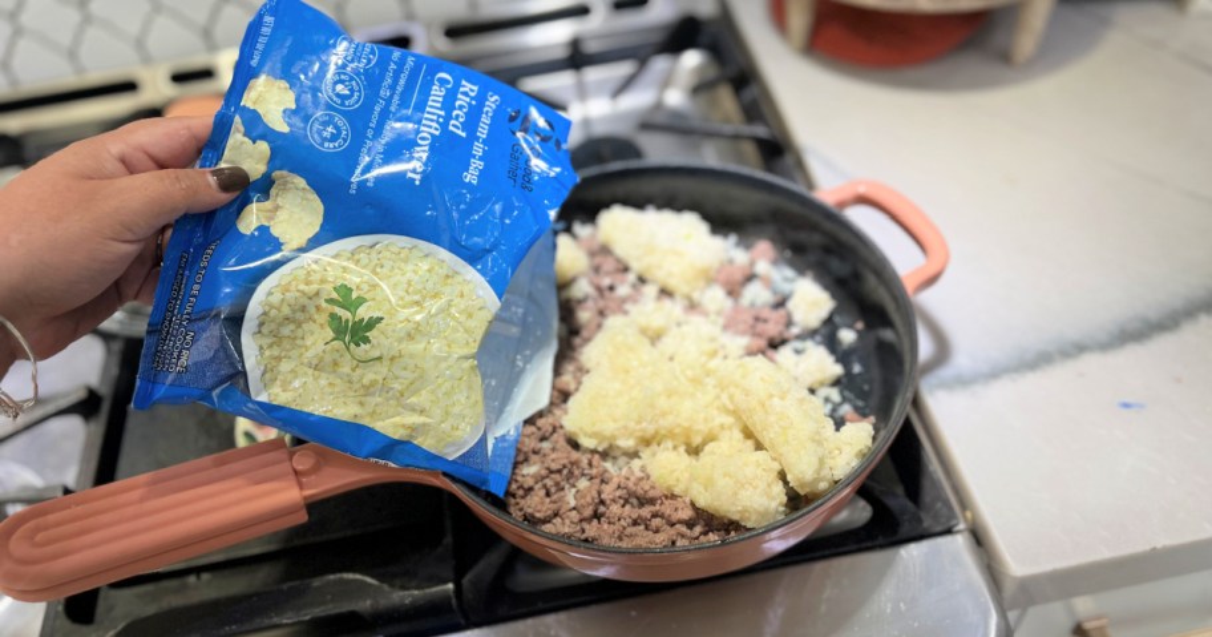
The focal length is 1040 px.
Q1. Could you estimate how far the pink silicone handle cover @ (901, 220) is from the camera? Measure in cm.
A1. 64.1cm.

